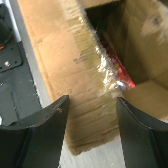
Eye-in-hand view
The forward distance from the fingertips along the approach axis to the red shiny packet @ (122, 72) is 12 cm.
To line up with the red shiny packet @ (122, 72), the gripper must shift right.
